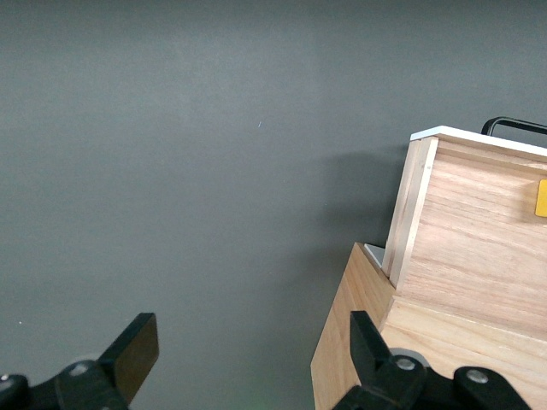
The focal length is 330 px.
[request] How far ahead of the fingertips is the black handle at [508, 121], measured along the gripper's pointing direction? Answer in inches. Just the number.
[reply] 10.1
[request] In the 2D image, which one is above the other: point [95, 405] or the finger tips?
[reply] the finger tips
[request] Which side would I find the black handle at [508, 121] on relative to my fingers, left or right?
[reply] right
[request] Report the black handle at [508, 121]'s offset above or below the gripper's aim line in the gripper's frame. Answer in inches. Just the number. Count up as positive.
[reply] 5.8
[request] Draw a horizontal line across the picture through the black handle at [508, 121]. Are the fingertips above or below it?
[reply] below
